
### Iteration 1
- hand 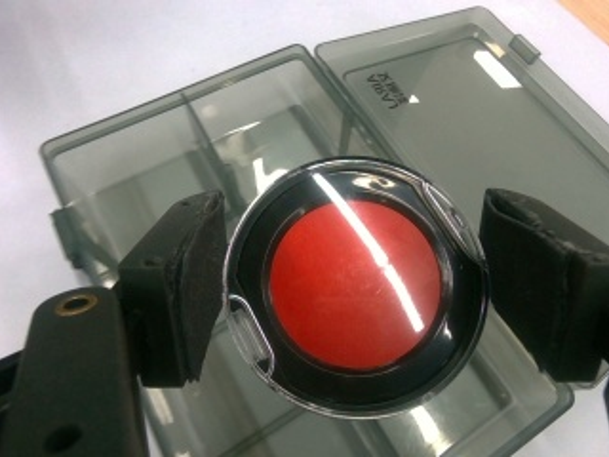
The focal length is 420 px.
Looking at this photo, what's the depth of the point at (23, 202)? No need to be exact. 0.22 m.
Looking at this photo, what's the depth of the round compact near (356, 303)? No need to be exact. 0.08 m.
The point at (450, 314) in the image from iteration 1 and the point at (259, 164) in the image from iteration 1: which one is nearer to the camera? The point at (450, 314) in the image from iteration 1.
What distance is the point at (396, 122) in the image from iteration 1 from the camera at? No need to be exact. 0.23 m.

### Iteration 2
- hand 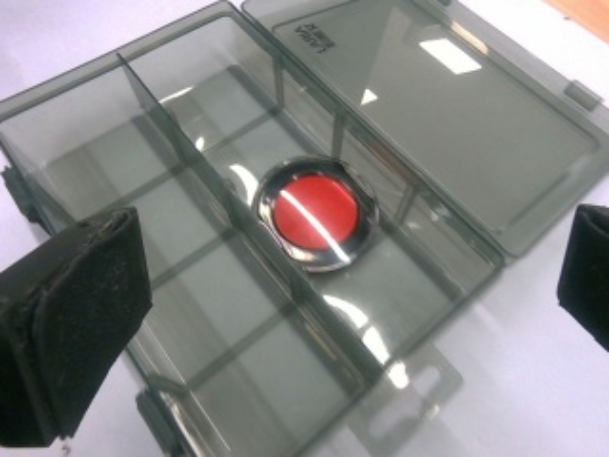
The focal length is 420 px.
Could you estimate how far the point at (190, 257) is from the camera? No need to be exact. 0.20 m.
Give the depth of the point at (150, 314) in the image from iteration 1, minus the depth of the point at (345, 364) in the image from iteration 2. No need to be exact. -0.11 m.
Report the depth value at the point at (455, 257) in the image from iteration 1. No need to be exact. 0.08 m.
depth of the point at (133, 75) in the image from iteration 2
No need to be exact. 0.20 m.
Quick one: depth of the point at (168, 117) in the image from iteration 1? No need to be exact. 0.20 m.
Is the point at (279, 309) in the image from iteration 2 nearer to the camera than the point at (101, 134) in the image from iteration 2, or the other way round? The point at (279, 309) in the image from iteration 2.
